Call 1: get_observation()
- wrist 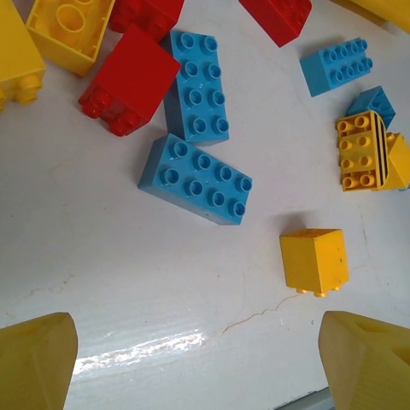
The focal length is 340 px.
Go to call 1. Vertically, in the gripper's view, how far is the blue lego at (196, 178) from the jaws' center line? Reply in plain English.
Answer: Jog 0.003 m up.
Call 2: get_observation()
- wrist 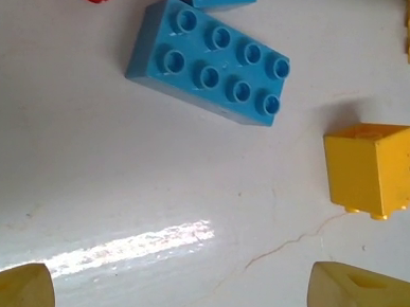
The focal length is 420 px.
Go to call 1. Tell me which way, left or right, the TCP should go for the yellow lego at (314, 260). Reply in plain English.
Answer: Right, no doubt.
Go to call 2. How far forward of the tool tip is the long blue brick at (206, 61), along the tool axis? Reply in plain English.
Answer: 0.087 m more.
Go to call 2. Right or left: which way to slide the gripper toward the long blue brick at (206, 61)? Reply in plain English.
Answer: Looks like right.
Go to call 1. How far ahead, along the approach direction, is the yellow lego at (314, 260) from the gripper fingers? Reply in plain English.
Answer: 0.119 m along the approach axis.
